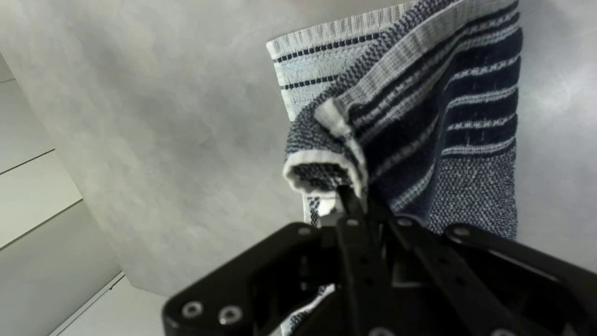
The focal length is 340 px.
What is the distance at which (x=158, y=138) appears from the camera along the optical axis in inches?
18.60

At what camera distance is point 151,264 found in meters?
0.67

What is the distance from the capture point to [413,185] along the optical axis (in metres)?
0.18

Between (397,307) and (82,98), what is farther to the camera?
(82,98)

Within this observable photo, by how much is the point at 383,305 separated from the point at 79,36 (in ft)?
1.67

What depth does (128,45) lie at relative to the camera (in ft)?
1.34

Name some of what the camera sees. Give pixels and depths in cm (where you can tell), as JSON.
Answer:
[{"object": "striped cloth", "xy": [422, 126]}, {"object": "table", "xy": [196, 121], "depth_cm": 42.6}]

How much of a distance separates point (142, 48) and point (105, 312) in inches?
24.77

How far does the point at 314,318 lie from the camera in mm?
85

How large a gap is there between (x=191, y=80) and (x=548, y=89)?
0.34m

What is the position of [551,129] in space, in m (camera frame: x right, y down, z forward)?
(0.199, -0.032, 0.269)

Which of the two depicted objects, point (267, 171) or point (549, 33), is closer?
point (549, 33)

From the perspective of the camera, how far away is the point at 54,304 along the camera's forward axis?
78.1 centimetres

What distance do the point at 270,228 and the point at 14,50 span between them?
18.59 inches

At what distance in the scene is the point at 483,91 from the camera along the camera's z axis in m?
0.20

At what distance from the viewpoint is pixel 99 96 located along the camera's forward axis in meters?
0.48

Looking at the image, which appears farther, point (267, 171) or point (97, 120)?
point (97, 120)

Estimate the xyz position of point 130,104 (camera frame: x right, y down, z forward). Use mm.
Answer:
(-226, -89, 462)
